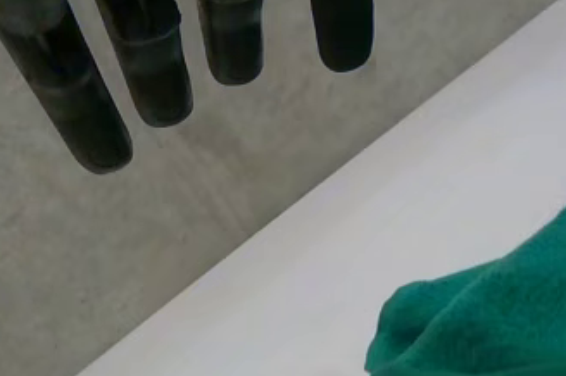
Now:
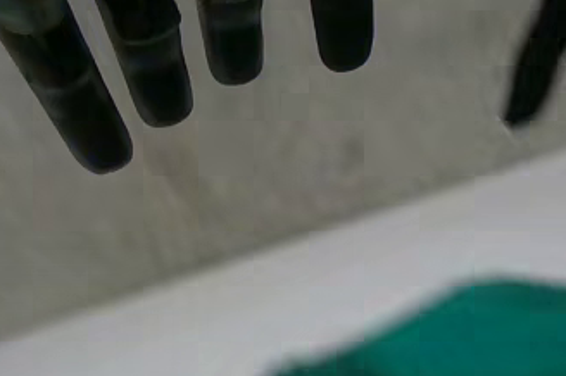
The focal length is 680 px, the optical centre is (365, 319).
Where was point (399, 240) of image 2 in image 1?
[439, 131]
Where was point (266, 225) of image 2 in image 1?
[307, 161]
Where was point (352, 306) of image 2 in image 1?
[422, 202]
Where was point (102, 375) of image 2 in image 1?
[217, 339]
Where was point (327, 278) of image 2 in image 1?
[385, 188]
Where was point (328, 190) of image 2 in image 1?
[354, 109]
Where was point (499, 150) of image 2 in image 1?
[504, 13]
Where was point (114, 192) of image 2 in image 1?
[161, 176]
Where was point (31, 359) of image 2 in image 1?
[147, 350]
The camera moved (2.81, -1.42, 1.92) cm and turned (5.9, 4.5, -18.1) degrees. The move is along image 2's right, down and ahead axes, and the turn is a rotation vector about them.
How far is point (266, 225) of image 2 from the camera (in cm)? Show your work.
In image 1: (307, 161)
Lens distortion: small
With the camera's turn undone = (307, 161) rotated by (-5.9, -4.5, 18.1) degrees = (296, 213)
Parallax in x = 296 - 266 = 30 px
Pixels from centre = 296 - 365 = -69 px
Depth = (focal length · move right - pixels from centre · move ahead) / parallax = (680 · 2.81 - (-69) · 1.92) / 30 = (1910.8 - (-132.48)) / 30 = 2043.28 / 30 = 68.1 cm
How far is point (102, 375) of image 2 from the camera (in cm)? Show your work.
In image 1: (217, 339)
Lens distortion: small
With the camera's turn undone = (217, 339) rotated by (-5.9, -4.5, 18.1) degrees = (150, 353)
Parallax in x = 150 - 102 = 48 px
Pixels from centre = 150 - 365 = -215 px
Depth = (focal length · move right - pixels from centre · move ahead) / parallax = (680 · 2.81 - (-215) · 1.92) / 48 = (1910.8 - (-412.8)) / 48 = 2323.6 / 48 = 48.4 cm
